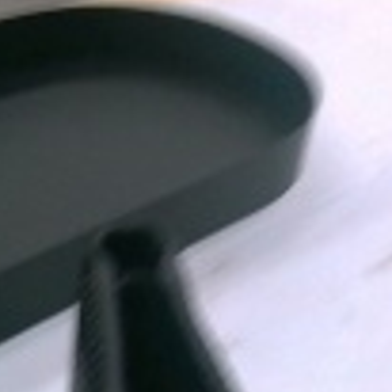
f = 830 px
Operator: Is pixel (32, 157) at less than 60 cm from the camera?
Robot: Yes.
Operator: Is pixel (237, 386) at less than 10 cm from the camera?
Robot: No.
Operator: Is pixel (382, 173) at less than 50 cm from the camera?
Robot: Yes.
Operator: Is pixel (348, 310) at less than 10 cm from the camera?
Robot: No.
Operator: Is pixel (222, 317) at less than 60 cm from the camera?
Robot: Yes.
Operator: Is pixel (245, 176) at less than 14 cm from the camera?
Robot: No.
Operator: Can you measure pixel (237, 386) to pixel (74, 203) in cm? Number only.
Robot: 11.0
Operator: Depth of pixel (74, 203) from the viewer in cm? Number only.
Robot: 32.7
